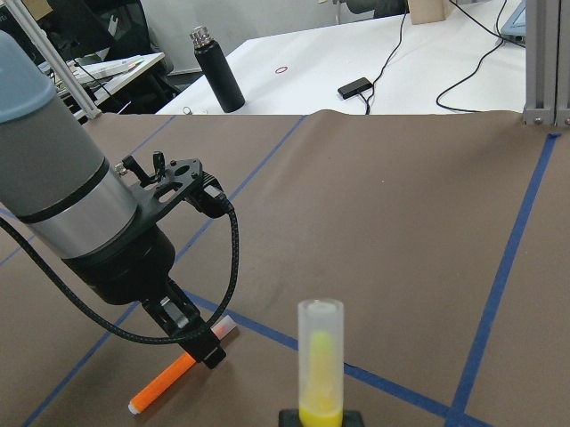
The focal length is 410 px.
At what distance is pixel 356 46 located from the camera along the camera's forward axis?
1180 mm

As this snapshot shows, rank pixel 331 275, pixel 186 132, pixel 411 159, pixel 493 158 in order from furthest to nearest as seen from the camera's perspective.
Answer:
pixel 186 132 → pixel 411 159 → pixel 493 158 → pixel 331 275

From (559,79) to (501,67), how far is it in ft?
1.40

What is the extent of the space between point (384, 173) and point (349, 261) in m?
0.15

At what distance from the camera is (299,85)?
1126mm

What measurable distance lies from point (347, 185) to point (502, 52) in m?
0.57

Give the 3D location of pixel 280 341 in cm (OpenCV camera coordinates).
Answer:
(-0.5, 13.2, 41.8)

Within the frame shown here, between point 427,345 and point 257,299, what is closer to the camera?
point 427,345

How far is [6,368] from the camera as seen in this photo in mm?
547

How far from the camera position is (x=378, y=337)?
38.0 cm

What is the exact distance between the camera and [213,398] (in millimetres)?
399

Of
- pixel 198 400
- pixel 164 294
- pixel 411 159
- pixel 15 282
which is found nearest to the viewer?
pixel 164 294

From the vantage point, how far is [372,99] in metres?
0.93

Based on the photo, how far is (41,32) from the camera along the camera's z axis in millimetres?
1087

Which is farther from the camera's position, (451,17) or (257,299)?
(451,17)

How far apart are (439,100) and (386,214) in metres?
0.44

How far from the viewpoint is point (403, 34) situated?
1.12 metres

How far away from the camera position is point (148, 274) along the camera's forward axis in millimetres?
331

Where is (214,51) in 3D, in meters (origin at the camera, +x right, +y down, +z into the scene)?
(-0.183, -0.416, 1.061)

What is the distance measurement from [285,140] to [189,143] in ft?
0.80

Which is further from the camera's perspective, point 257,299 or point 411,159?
point 411,159

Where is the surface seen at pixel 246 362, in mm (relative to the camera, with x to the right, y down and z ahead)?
(-39, 152, 415)

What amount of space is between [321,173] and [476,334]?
0.32 metres
